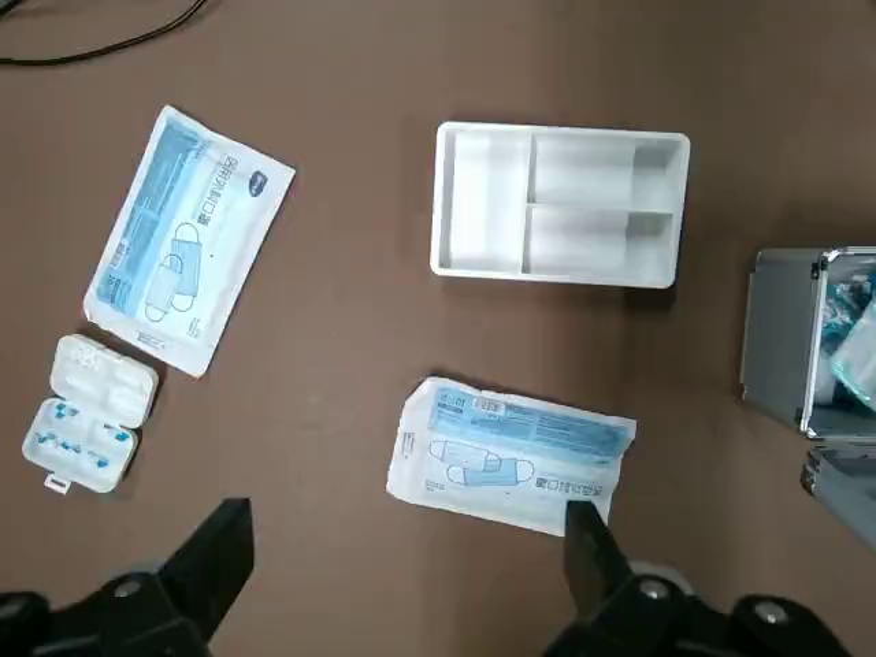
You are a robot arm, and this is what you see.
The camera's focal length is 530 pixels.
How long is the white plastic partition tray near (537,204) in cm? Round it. 24
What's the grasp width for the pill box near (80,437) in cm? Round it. 11
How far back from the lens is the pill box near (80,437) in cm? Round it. 59
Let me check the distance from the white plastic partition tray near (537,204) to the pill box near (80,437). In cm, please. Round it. 56
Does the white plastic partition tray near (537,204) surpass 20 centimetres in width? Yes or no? no
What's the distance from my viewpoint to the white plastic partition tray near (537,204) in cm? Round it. 53
